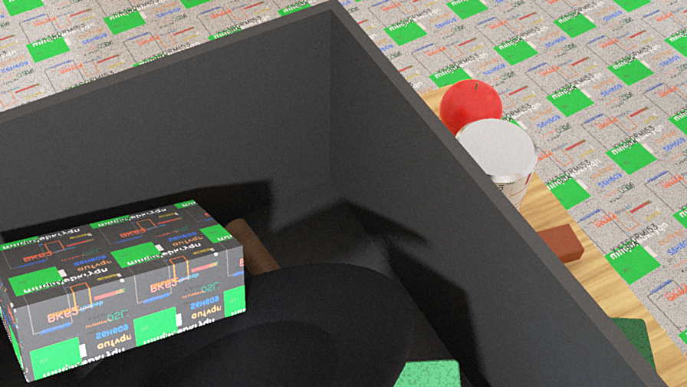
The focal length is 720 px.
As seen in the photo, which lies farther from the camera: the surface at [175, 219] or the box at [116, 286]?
The surface at [175, 219].
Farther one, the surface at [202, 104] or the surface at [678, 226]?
The surface at [678, 226].
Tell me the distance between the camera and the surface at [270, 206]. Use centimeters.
Approximately 71.8 centimeters.
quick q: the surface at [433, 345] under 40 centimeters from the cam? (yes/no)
No.
